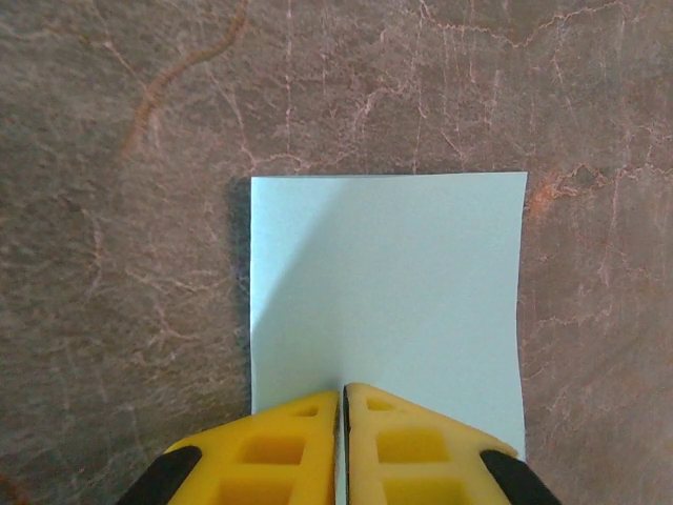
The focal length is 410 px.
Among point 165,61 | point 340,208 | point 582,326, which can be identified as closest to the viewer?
point 165,61

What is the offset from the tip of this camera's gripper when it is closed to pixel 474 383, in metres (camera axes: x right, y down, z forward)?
(0.043, 0.006, 0.034)

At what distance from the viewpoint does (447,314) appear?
115mm

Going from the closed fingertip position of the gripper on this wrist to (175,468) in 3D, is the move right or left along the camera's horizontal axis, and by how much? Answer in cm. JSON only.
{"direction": "left", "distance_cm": 2.4}

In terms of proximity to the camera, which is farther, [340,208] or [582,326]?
[582,326]

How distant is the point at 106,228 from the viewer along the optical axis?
63 millimetres

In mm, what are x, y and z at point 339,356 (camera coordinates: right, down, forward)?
(2, 23, 94)

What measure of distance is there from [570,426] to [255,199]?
0.581 feet

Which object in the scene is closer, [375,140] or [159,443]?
[159,443]

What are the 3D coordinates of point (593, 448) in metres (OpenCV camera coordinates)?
(0.127, 0.094, 0.198)

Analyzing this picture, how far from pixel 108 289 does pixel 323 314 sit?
0.138ft

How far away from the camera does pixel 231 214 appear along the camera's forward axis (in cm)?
7.4

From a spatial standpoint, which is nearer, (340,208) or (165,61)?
(165,61)

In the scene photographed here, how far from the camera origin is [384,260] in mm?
97

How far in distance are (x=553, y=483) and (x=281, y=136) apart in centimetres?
18.6

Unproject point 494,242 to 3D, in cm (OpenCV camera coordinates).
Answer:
(4.9, -0.3, 12.4)

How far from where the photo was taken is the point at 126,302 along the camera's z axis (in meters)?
0.066

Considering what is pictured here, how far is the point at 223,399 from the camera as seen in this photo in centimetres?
7.8

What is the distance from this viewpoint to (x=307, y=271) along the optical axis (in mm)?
85

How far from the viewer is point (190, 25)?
0.217 feet

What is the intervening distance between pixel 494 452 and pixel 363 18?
0.085 m

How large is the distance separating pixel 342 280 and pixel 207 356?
1.27 inches

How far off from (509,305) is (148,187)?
11.4 cm

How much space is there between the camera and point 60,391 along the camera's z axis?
0.203 ft

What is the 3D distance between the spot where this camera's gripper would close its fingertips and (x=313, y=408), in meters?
0.016

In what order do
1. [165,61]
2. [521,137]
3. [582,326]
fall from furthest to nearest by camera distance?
[582,326] → [521,137] → [165,61]

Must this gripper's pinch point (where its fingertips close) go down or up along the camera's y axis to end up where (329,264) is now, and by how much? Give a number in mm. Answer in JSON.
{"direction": "up", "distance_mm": 32}
